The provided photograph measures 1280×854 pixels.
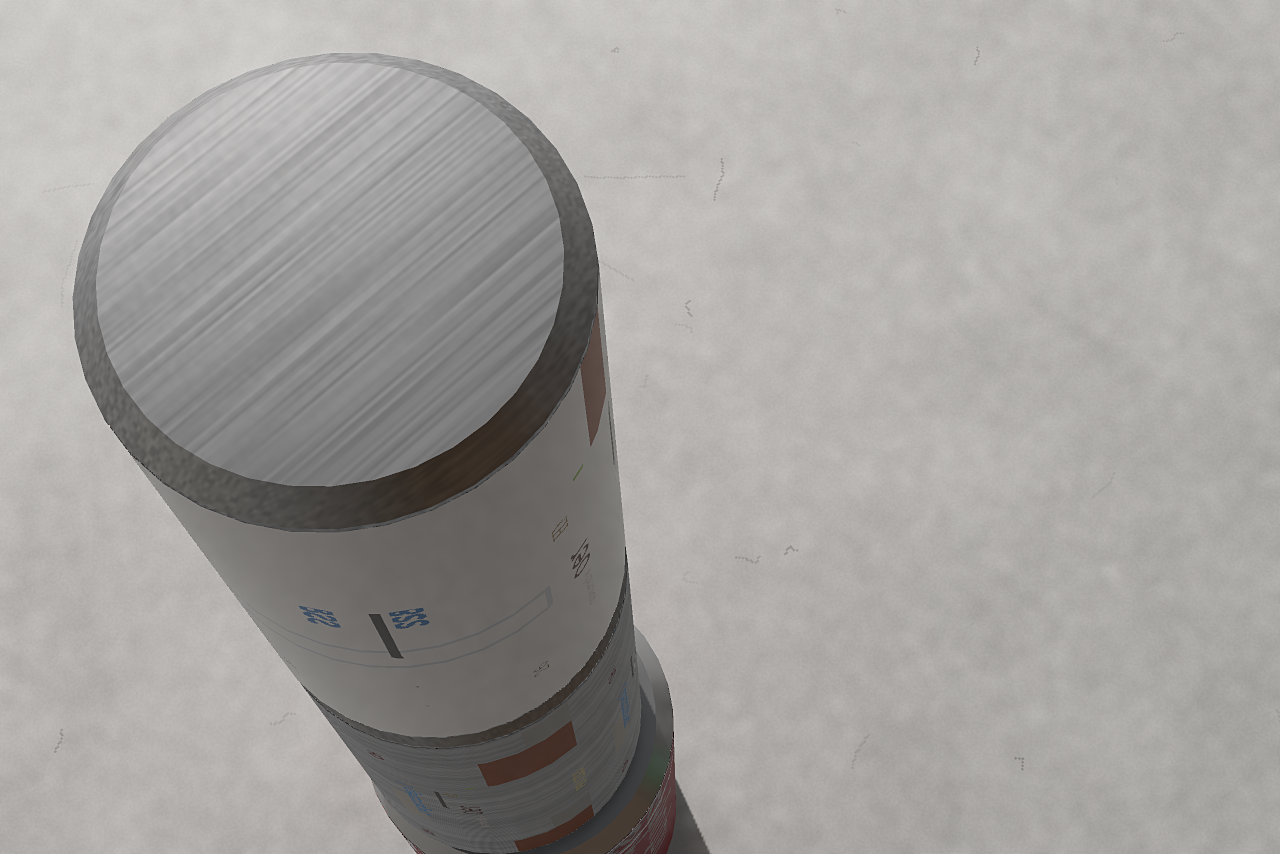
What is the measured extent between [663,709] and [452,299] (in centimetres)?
24.7

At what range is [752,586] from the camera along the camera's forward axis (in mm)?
600

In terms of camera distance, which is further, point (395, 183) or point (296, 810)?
point (296, 810)

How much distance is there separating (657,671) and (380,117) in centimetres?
24.9

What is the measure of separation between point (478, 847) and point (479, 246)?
23.5 centimetres

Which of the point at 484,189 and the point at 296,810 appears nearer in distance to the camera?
the point at 484,189

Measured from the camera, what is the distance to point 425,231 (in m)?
0.25

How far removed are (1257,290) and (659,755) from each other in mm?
275

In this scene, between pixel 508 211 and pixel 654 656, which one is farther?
pixel 654 656

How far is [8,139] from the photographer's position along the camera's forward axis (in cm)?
66.2

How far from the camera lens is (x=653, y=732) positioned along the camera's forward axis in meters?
0.47

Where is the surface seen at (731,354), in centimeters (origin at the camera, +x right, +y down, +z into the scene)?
(2.9, -2.3, 62.8)

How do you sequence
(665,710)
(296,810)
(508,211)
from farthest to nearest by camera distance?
(296,810)
(665,710)
(508,211)

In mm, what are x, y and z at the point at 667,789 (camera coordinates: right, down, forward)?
(7, 90, 496)

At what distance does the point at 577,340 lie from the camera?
247 mm

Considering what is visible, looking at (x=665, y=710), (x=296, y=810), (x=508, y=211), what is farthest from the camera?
(x=296, y=810)

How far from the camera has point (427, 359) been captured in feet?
0.80

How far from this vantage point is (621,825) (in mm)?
467

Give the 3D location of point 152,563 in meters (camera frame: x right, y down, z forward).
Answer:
(-0.147, 0.041, 0.607)

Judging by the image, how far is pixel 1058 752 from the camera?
58.0 cm

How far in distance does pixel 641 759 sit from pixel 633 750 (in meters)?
0.01

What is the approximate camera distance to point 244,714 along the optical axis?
1.935 feet

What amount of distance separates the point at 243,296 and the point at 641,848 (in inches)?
11.34
